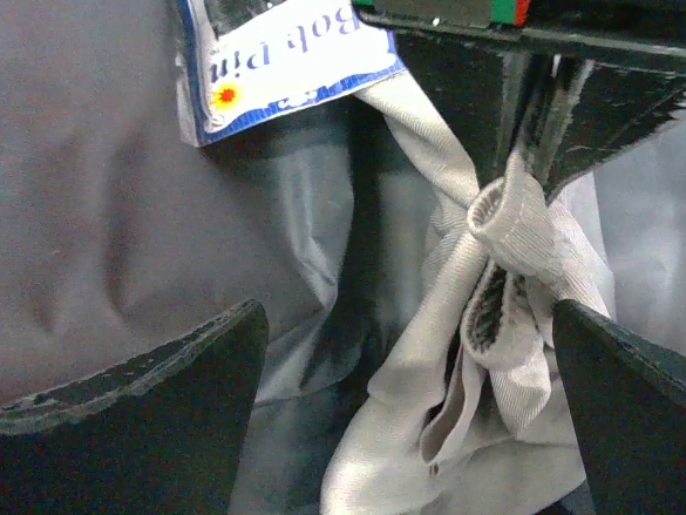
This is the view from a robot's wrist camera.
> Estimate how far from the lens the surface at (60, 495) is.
0.069 m
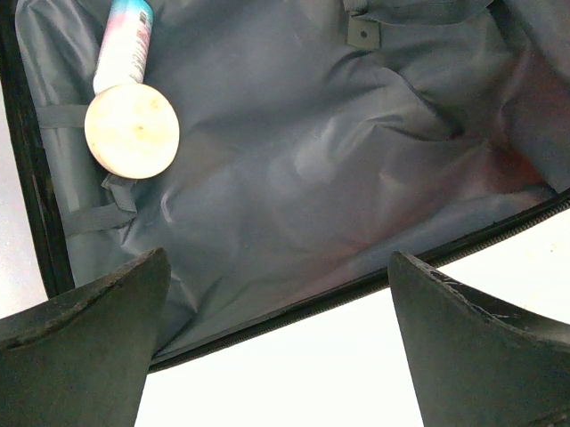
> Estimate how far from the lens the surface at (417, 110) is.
0.293 m
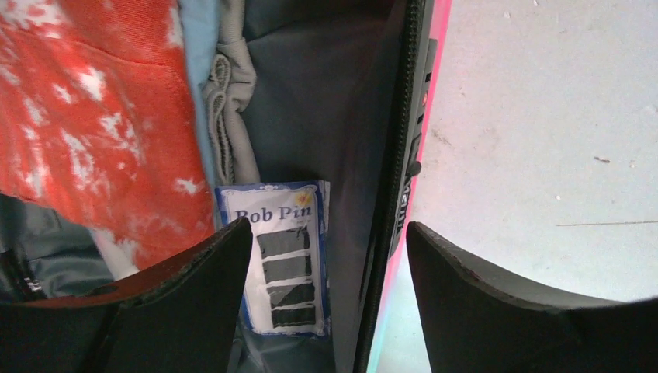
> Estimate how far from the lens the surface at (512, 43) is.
0.183 m
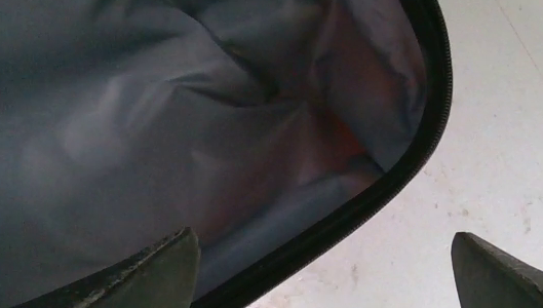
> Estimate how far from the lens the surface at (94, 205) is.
0.279 m
